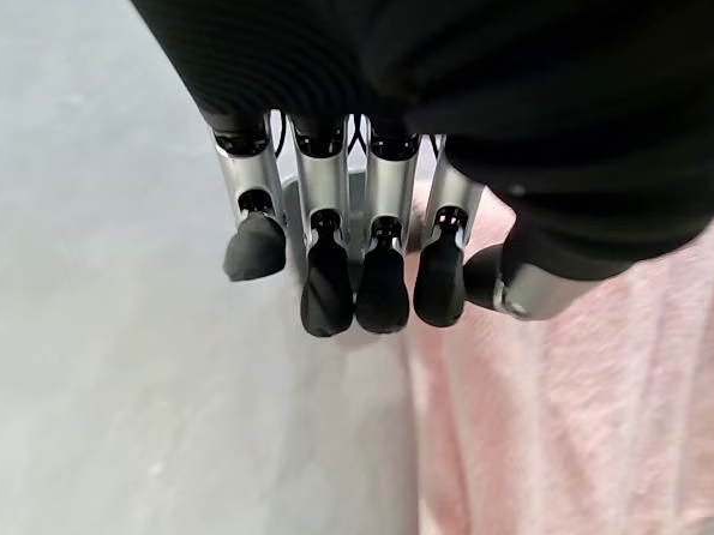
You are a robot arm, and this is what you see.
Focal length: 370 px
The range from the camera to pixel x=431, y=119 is 6.6 centimeters.
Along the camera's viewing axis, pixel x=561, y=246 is 8.0 centimeters out.
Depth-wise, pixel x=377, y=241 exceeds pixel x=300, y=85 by 6.0 centimeters.
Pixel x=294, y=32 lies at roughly 6.5 centimeters from the camera.
